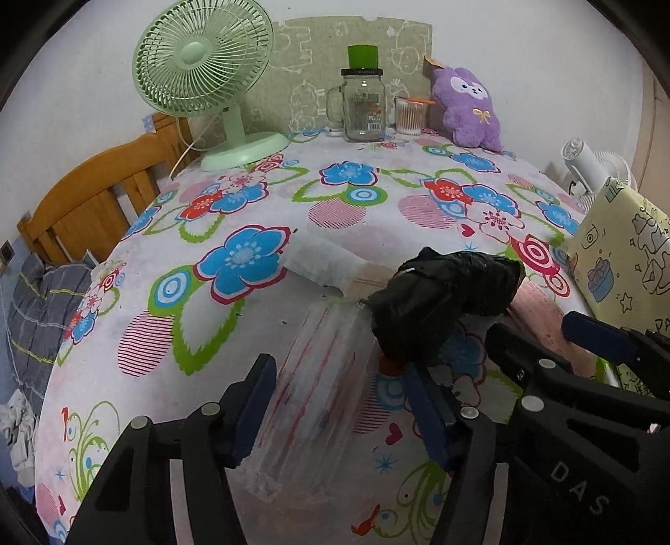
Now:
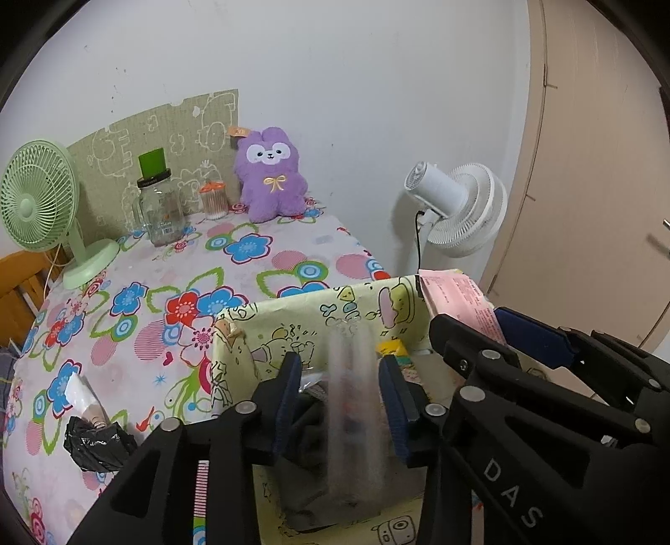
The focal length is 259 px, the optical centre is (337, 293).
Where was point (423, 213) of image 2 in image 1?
[575, 184]
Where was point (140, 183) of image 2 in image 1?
[346, 71]
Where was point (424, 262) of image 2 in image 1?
hidden
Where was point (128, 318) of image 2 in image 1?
[366, 188]
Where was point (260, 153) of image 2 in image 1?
[464, 86]
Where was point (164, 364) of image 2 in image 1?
[465, 234]
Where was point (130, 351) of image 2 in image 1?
[397, 217]
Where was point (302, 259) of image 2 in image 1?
[532, 185]
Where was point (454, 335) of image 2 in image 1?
on the gripper
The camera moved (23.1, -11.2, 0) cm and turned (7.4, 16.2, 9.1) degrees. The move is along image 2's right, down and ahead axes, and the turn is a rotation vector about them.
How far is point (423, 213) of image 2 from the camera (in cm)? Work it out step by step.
Match in image 1: (575, 184)
Lens distortion: too large to triangulate
Estimated depth ≈ 63.4 cm
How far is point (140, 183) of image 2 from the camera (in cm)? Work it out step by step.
Match in image 1: (346, 71)
Lens distortion: too large to triangulate
Estimated depth ≈ 33.2 cm
